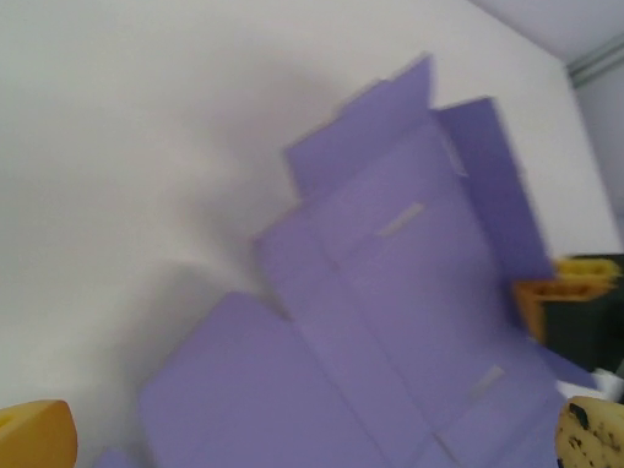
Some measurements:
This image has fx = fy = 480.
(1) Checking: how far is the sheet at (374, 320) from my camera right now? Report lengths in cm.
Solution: 30.4 centimetres
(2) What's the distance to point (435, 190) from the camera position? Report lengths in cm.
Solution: 31.5 centimetres
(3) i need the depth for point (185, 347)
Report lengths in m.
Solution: 0.249 metres
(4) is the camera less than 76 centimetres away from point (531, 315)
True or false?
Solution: True
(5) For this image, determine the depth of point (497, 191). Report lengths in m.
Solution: 0.302 metres
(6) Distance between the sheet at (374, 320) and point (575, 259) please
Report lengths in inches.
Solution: 5.5 inches
